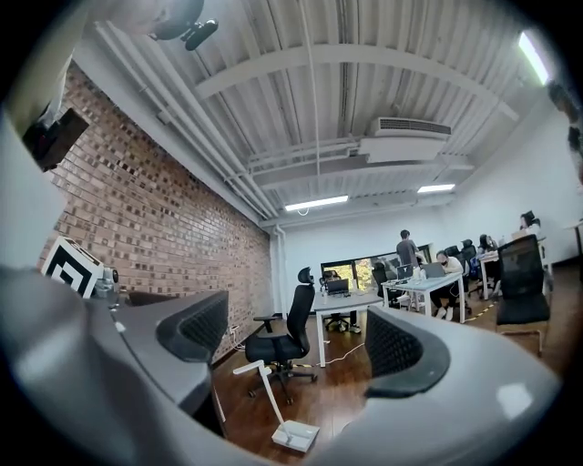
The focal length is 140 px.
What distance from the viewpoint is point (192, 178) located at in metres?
1.378

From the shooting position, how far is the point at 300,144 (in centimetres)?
173.4

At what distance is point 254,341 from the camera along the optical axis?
1058 mm

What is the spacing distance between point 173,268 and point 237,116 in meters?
1.810

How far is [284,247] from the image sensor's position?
3.602 m

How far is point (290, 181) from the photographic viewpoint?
2228 mm

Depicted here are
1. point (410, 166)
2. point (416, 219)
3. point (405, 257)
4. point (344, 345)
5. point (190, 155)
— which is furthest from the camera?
point (416, 219)

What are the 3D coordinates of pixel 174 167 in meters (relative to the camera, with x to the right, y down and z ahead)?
(-1.250, -0.645, 1.107)

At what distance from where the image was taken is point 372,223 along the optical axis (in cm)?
360.5

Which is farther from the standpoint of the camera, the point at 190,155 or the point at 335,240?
the point at 335,240

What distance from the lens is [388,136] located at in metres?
1.401

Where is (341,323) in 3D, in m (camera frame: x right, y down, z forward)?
(0.862, 1.725, 2.120)

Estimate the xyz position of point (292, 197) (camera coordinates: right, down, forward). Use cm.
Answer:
(-1.2, -74.0, 330.0)

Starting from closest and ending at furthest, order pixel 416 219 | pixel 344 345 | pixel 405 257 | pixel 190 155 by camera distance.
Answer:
pixel 190 155 < pixel 344 345 < pixel 405 257 < pixel 416 219

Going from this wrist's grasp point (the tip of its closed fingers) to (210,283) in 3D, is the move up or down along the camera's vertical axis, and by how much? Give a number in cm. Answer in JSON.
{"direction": "down", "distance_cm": 62.2}

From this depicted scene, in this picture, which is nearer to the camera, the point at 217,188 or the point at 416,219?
the point at 217,188

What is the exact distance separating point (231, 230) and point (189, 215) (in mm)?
855

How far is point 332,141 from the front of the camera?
165.5 centimetres

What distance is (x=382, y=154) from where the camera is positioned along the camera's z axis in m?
1.671

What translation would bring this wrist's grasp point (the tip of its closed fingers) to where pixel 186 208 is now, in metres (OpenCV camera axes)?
(-1.158, -0.264, 1.163)

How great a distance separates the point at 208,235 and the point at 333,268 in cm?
310.2

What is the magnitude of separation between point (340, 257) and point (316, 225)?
3.586 ft

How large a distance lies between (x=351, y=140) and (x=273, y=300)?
3872 mm

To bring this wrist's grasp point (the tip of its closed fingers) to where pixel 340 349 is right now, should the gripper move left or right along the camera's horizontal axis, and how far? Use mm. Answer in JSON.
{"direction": "right", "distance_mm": 655}

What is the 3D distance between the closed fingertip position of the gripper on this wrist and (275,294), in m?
3.836

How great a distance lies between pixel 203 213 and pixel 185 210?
11.21 inches

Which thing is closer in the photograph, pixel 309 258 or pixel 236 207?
pixel 236 207
